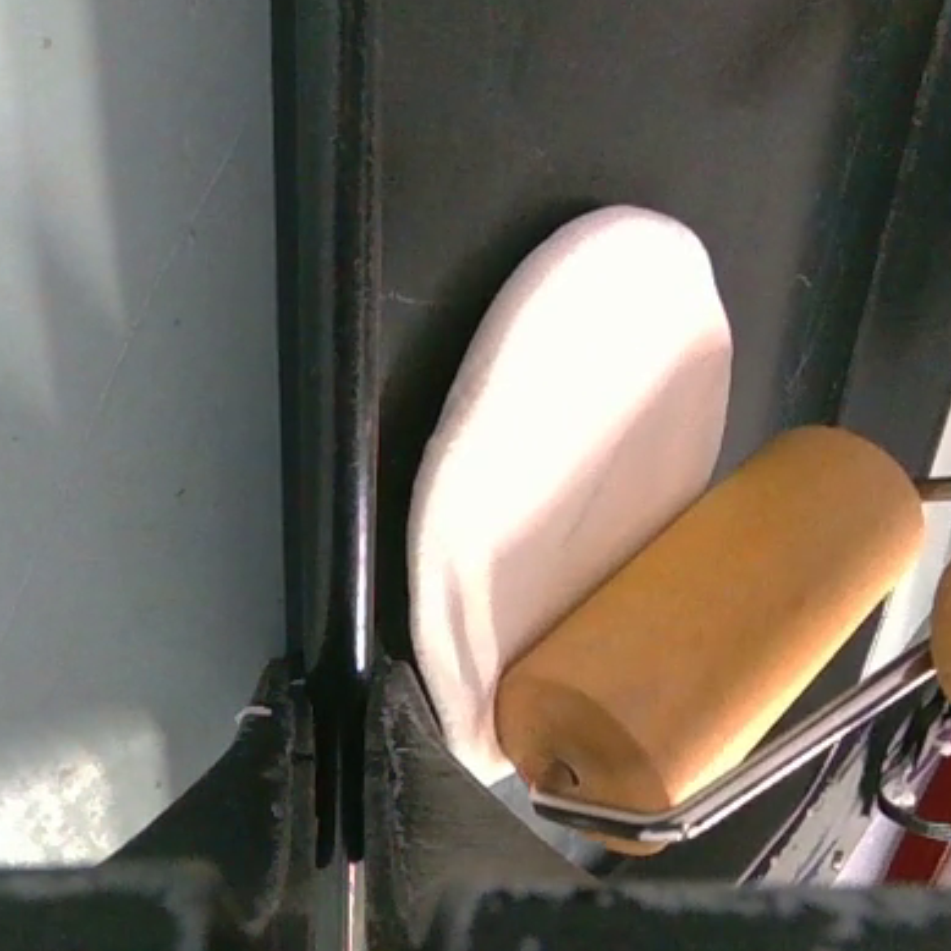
Question: What width must the gripper clear to close on the wooden roller seen at (644, 695) in centimeters?
Answer: 3.6

Question: Estimate the camera's range to the wooden roller seen at (644, 695). [centimeters]
Answer: 16.6

Question: What distance separates the white dough from the camera in centimeters?
Answer: 17.5

Question: Let me check the distance from the wooden roller seen at (644, 695) to the white dough seen at (570, 455). [centimeters]
Answer: 4.1

